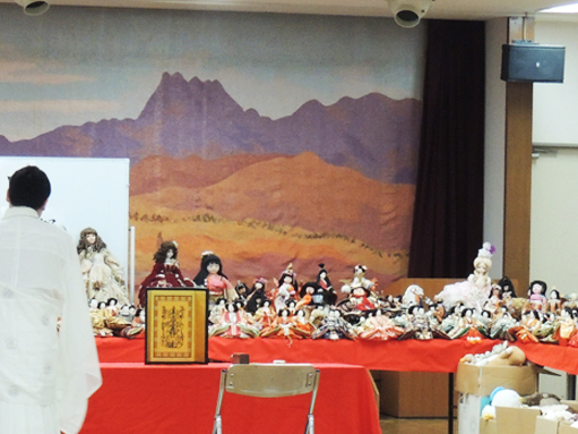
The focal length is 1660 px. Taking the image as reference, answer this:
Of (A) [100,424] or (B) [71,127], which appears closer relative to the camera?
(A) [100,424]

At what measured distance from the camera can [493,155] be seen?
14.3m

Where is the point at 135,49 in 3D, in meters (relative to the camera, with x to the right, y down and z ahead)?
(-1.29, -1.40, 14.10)

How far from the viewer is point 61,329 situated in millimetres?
7760

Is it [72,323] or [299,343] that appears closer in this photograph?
[72,323]

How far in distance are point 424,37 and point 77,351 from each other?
752 cm

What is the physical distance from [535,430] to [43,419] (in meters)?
3.31

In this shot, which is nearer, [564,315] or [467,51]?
[564,315]

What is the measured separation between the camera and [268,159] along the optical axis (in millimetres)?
14321

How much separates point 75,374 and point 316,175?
683cm

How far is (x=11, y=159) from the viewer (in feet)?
45.3

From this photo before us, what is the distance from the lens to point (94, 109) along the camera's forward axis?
14.0 m

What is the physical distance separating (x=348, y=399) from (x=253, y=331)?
1.98 metres

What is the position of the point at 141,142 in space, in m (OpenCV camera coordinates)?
(-1.23, -0.62, 14.08)

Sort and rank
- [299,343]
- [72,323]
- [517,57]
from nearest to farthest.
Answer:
[72,323] → [299,343] → [517,57]

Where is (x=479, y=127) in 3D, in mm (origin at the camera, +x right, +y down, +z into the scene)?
(1664, -784, 14505)

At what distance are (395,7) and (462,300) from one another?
2351 mm

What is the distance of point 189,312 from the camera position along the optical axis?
8.51 metres

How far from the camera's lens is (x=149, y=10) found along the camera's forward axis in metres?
14.1

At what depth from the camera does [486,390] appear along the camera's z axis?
1055cm

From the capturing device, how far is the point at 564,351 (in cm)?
1050

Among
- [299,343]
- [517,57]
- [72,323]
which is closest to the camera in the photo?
[72,323]

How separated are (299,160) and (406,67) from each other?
4.18ft
